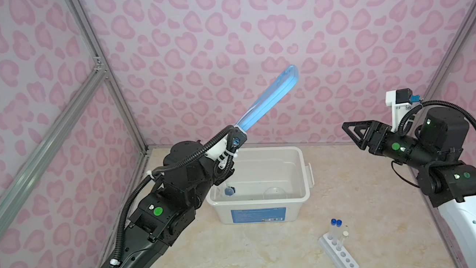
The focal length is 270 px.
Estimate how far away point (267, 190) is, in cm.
104.5
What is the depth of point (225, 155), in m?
0.529
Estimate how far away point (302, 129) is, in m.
1.209
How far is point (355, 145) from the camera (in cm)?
59.8
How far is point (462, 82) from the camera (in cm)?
91.9
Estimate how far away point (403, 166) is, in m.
1.163
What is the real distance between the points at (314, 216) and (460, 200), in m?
0.580
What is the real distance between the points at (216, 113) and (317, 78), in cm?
42.4
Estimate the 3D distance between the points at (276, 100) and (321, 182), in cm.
62.4
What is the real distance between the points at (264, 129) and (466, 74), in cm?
73.9
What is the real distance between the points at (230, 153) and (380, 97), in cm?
81.7
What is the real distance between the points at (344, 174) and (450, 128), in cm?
68.1
